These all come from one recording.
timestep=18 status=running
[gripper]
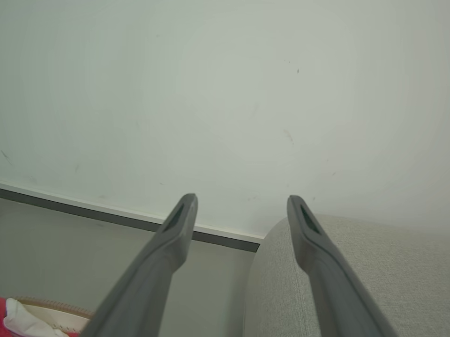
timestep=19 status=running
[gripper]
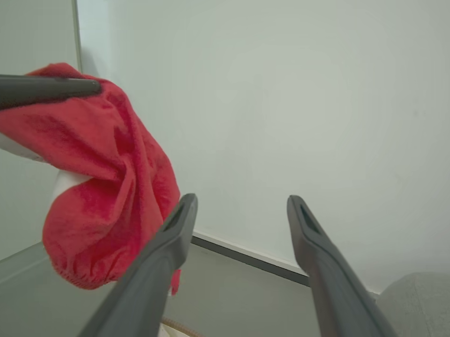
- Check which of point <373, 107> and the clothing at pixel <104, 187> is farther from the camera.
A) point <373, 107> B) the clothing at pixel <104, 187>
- A
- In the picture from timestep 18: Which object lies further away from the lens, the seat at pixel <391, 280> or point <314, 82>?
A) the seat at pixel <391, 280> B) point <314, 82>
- B
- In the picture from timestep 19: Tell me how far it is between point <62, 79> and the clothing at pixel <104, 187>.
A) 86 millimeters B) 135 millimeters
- A
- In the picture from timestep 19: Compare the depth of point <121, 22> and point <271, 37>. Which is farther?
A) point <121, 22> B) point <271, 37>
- A
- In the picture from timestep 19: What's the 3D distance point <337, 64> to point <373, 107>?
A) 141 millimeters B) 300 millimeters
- A
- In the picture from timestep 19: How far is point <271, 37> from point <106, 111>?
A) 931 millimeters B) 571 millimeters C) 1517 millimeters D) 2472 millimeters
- B
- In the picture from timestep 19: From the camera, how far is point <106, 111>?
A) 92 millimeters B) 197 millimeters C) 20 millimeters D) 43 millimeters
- B
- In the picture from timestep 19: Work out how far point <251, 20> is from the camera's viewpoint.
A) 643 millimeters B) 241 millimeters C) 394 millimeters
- A
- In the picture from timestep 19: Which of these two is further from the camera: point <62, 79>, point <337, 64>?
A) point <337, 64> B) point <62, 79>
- A
